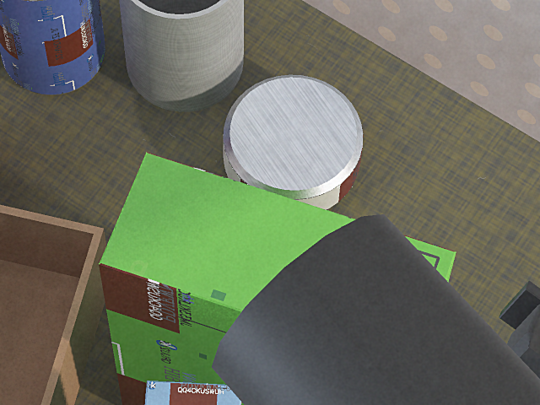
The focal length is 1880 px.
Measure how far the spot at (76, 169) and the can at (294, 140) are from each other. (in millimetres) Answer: about 139 mm
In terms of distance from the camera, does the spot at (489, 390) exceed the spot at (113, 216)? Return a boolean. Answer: false
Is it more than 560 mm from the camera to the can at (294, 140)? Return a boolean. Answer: true
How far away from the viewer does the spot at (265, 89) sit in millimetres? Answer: about 1149 mm
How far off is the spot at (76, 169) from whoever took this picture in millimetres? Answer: about 1163 mm
